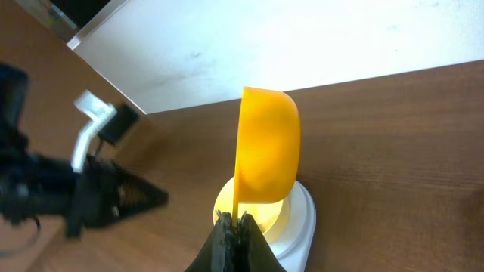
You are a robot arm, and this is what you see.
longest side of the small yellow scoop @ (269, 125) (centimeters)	5
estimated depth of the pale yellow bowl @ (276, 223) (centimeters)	32
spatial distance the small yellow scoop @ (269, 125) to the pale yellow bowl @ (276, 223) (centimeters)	25
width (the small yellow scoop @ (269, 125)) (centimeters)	3
